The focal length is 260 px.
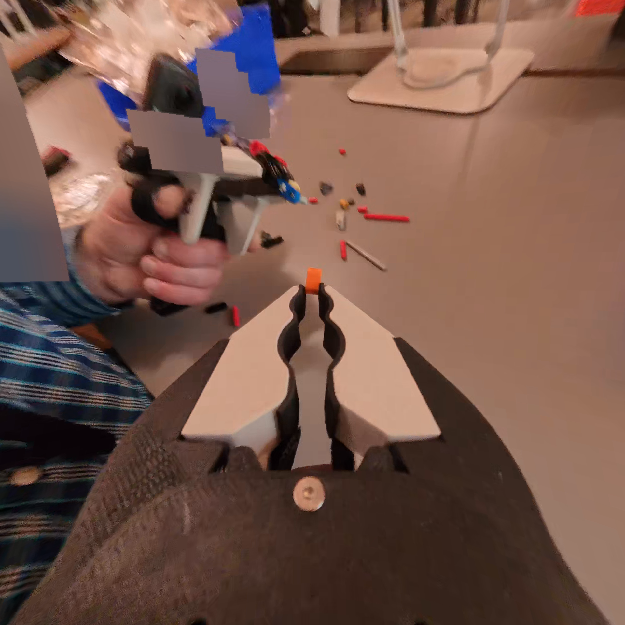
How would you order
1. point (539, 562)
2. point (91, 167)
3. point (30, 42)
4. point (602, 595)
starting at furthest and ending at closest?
point (30, 42)
point (91, 167)
point (602, 595)
point (539, 562)

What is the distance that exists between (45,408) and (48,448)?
0.025 meters

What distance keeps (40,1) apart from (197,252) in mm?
2523

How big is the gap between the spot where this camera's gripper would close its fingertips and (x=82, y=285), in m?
0.221

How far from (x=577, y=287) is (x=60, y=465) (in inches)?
14.58

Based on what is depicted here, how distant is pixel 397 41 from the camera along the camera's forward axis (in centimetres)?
41.0

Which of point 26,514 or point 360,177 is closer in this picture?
point 26,514

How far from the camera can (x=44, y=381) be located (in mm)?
169

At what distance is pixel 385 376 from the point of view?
79 mm

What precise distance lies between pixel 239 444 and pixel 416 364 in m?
0.057

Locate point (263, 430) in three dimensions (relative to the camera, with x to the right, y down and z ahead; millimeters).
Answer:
(-13, 30, 67)

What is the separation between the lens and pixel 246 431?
0.064 meters

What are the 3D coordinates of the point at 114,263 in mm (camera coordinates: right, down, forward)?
(-171, -42, 226)

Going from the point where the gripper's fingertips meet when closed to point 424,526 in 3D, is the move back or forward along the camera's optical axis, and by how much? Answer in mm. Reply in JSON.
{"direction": "back", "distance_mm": 107}

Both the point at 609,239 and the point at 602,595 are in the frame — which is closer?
the point at 602,595

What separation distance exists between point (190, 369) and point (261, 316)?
1.36 inches

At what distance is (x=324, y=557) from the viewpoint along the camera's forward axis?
42 mm

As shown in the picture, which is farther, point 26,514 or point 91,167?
point 91,167

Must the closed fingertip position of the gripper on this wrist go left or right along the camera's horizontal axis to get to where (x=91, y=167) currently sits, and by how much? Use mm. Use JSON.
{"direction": "left", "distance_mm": 479}

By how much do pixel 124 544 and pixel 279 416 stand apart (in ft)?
0.117

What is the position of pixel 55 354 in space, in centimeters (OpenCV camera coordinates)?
(-18.0, 2.9, 18.4)

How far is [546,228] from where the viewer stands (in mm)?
232

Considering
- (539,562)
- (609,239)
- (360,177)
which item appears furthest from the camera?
(360,177)

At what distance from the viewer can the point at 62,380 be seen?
179 millimetres

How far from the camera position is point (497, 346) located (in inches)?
7.65

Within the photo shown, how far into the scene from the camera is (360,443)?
0.070 m

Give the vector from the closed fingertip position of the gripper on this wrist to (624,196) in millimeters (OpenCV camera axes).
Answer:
(272, -86, 76)
